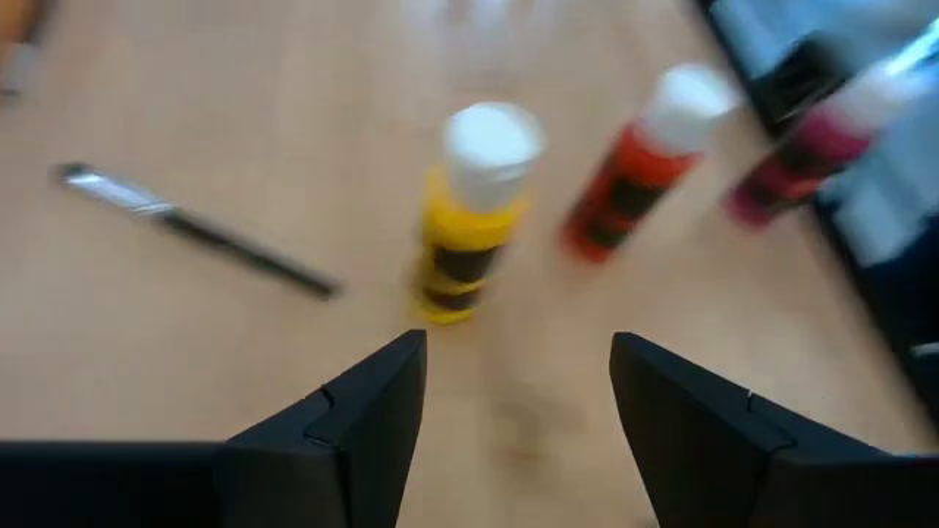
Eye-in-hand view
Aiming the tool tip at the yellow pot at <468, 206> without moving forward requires 12 millimeters left and 23 millimeters up.
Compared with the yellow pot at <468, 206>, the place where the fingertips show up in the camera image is lower.
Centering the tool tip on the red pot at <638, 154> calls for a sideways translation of 55 millimeters right.
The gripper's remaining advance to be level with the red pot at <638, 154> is 97 millimeters.
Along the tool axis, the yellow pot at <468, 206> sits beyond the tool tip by 49 millimeters.
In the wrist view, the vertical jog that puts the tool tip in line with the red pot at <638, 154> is 34 millimeters up.
